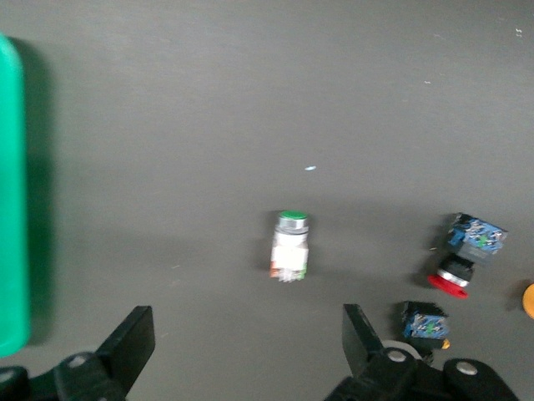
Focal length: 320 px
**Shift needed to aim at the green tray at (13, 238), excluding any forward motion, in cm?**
23.6 centimeters left, 1.6 centimeters up

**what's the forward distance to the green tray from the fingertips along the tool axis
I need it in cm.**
14.5 centimeters

